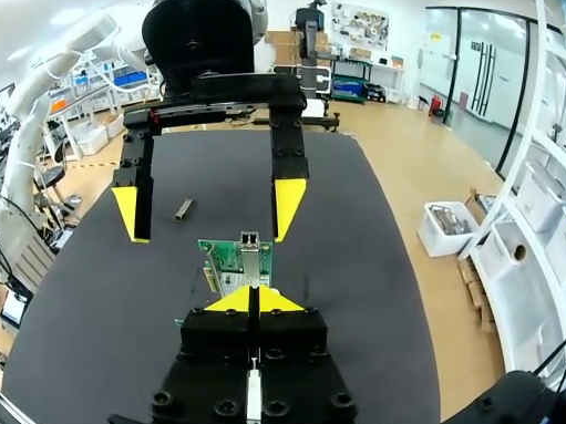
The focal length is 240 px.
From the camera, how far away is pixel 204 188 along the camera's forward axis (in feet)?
1.60

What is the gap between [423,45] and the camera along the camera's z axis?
2.96m

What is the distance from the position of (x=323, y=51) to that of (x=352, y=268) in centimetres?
311.9

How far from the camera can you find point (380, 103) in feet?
11.88

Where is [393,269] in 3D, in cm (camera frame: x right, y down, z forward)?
(17.7, 9.2, 33.8)

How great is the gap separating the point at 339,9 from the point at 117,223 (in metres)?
4.32

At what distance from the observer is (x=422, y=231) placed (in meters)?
1.34

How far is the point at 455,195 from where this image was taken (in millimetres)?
1738

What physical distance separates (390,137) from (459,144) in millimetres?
1297

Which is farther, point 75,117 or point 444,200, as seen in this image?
point 75,117

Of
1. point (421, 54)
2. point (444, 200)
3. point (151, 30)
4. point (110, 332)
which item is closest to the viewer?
point (151, 30)

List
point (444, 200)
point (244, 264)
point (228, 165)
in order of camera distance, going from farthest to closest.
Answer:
point (444, 200) > point (228, 165) > point (244, 264)

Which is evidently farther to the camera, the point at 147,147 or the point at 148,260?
the point at 148,260

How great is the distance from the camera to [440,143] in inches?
99.85

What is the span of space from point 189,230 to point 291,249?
183 millimetres

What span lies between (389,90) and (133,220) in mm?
4679

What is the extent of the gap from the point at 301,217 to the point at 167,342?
304 mm

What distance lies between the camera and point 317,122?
7.652 feet

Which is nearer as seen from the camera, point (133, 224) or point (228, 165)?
point (133, 224)

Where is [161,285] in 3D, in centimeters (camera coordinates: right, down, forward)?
(-18.3, 11.4, 31.1)

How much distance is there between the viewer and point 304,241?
38.4 centimetres

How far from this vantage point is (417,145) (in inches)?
94.91

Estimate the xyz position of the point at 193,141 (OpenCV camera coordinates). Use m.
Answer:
(-0.273, -0.218, 0.660)
